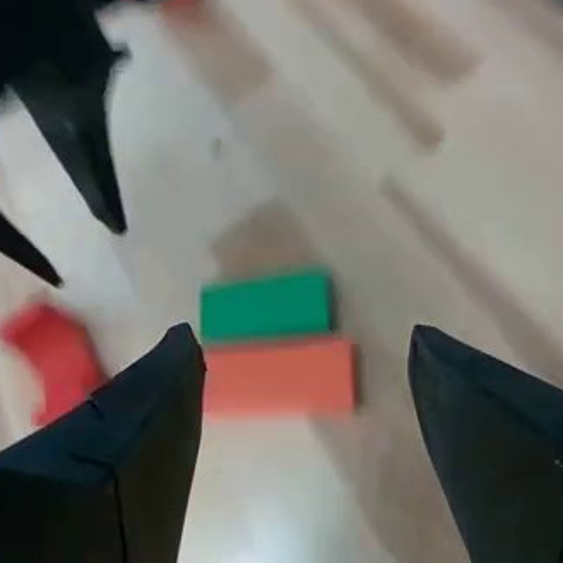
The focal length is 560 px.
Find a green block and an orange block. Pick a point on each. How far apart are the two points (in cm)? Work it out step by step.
Green block: pixel (255, 308), depth ≈ 25.4 cm
Orange block: pixel (286, 377), depth ≈ 23.7 cm
Gap across the image ≈ 3.1 cm
Depth gap = 25.4 − 23.7 = 1.7 cm
Straight-line distance = √(gap across the image² + depth gap²) = √(3.1² + 1.7²) = 3.5 cm
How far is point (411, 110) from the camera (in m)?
0.294
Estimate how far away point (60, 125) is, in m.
0.217
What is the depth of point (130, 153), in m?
0.332
